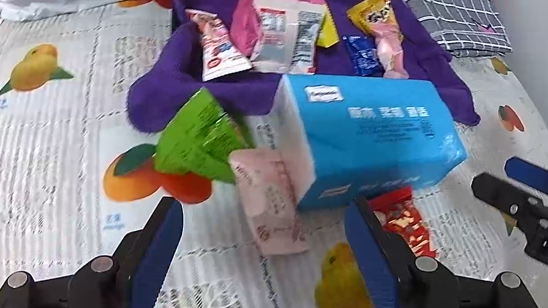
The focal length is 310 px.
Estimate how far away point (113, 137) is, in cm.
22.7
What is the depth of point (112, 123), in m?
0.23
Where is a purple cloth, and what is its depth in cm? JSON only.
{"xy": [155, 97], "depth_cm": 22.2}
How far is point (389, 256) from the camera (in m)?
0.08
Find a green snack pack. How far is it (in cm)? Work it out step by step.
Pixel: (197, 140)
Edge pixels: (167, 124), (233, 150)
Apparent span = √((233 − 167)² + (150 − 124)²) = 71 px
True span ≈ 4.8 cm
Distance from the camera = focal length × true span ÷ apparent span = 310 × 4.8 ÷ 71 = 21.0 cm
